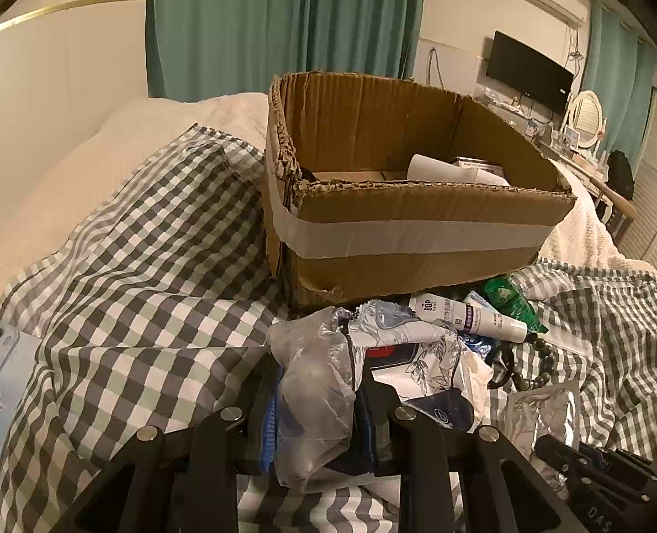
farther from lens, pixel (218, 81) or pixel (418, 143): pixel (218, 81)
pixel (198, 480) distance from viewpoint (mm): 44
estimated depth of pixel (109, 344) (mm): 116
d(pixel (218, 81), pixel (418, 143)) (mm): 1175
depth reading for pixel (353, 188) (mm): 132
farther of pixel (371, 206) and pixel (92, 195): pixel (92, 195)
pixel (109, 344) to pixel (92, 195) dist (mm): 266
